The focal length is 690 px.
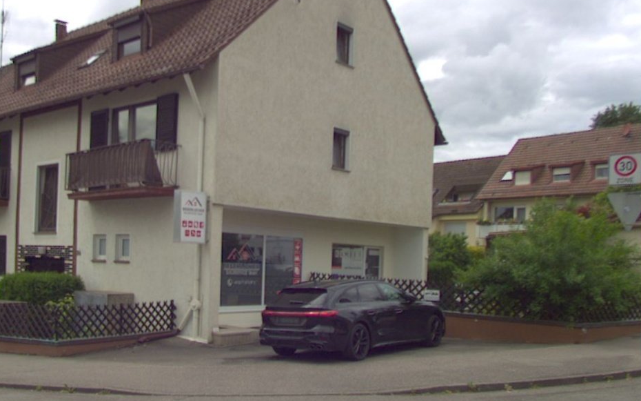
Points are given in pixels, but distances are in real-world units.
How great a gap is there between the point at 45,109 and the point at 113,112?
10.4ft

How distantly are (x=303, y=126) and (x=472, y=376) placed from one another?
347 inches

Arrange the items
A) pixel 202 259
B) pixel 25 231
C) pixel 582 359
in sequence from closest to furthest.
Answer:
pixel 582 359 → pixel 202 259 → pixel 25 231

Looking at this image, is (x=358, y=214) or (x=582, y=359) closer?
(x=582, y=359)

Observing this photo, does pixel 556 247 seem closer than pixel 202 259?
No

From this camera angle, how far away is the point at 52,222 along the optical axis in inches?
734

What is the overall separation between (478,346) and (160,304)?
692cm

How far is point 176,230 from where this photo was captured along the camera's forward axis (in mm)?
15602

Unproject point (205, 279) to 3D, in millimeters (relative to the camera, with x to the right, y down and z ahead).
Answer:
(-2510, 1672, 14922)

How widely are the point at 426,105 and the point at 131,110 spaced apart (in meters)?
9.96

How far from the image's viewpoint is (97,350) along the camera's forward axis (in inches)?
474

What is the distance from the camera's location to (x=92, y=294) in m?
16.0

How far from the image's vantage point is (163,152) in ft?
52.7

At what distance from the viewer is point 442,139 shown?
23915 mm

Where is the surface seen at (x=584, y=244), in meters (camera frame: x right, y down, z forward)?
(5.43, 0.95, 15.86)

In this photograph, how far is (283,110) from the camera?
17023mm

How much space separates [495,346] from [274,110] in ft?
23.6

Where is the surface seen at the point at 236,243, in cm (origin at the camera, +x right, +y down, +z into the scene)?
(-213, 104, 1728)

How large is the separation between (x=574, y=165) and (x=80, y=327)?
46.2 metres

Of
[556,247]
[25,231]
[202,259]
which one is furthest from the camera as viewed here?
[25,231]

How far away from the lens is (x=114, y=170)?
51.3 feet

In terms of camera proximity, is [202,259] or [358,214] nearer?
[202,259]

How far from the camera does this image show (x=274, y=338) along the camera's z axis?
1338 cm
